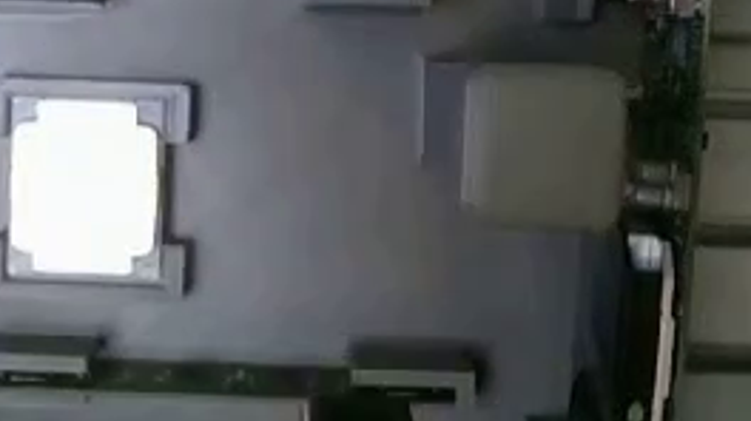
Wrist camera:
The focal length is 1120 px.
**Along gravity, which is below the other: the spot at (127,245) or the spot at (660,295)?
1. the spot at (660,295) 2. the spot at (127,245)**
2

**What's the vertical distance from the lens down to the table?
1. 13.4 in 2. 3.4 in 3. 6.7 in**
1

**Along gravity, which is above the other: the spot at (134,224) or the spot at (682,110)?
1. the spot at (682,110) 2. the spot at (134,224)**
1

